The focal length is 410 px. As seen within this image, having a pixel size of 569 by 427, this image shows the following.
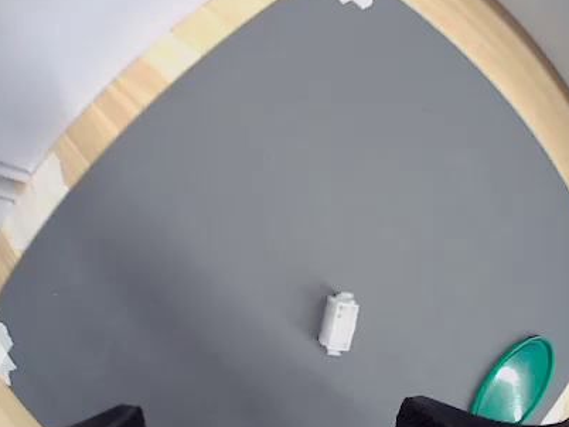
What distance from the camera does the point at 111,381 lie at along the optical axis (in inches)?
7.26

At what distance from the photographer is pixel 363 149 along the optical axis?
0.680 feet

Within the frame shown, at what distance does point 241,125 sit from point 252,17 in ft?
0.241

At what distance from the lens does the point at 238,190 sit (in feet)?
0.662

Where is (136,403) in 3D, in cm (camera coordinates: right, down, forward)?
(-8.1, 10.8, 18.3)

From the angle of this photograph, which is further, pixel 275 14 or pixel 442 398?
pixel 275 14

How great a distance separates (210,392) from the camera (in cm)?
18.7

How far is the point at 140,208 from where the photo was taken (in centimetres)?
19.8

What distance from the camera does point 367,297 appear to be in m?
0.197

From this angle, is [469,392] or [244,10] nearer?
[469,392]

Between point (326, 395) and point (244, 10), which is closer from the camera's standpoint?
point (326, 395)

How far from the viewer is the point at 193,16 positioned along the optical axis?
0.706 feet

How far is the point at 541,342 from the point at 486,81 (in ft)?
0.614

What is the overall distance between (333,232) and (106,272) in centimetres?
12.0

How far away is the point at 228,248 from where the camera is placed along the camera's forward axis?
19.7 cm

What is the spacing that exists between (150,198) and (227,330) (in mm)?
78

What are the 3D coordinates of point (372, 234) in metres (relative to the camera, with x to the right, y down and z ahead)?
(0.045, 0.011, 0.201)

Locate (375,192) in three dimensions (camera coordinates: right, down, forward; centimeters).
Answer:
(4.7, -1.0, 20.4)

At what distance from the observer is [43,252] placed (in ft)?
0.631

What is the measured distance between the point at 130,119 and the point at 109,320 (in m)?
0.112

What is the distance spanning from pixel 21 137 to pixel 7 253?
80 mm
